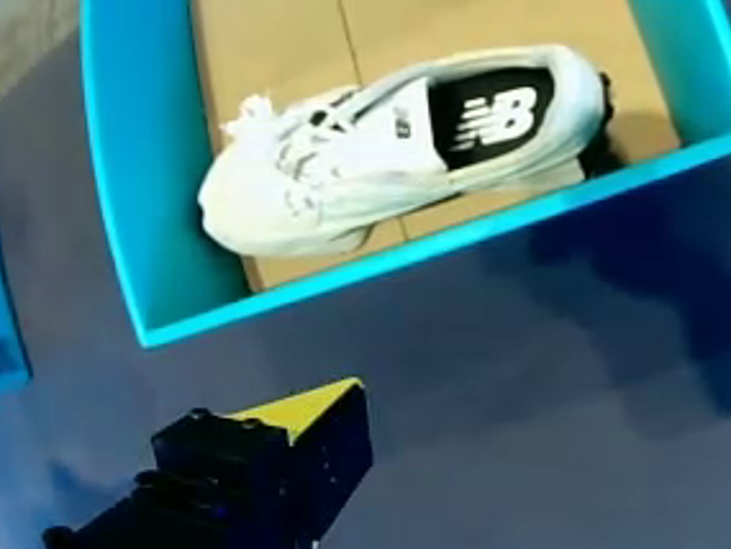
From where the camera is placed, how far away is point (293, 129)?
1.058 feet

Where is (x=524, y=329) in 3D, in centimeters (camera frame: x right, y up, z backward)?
(11.4, -4.1, -38.1)

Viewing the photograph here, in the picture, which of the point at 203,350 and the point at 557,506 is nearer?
the point at 557,506

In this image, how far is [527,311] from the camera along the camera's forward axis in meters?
0.378

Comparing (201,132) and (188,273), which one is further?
(201,132)

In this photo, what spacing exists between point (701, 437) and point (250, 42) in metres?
0.484

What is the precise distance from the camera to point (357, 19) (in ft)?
1.272

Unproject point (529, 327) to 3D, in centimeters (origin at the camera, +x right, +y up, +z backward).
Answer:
(11.7, -3.9, -37.9)

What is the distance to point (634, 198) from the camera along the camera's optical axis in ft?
1.115

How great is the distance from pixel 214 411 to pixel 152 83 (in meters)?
0.286

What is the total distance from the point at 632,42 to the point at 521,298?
0.670ft

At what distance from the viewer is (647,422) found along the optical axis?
36.0 cm

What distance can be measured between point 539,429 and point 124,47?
16.65 inches

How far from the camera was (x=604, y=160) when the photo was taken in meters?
0.346

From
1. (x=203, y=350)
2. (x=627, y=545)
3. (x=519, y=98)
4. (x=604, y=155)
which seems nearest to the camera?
(x=519, y=98)

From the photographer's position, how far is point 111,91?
0.338m

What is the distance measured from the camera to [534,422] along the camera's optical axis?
1.277ft

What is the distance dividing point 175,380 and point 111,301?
0.348 ft

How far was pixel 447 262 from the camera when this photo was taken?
393mm

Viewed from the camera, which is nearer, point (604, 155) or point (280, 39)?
point (604, 155)

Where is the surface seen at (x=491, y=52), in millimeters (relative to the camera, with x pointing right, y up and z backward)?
(65, 122, -275)

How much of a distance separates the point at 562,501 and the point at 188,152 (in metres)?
0.404

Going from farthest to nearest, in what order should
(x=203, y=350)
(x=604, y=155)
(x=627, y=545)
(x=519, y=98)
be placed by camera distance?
(x=203, y=350) → (x=627, y=545) → (x=604, y=155) → (x=519, y=98)
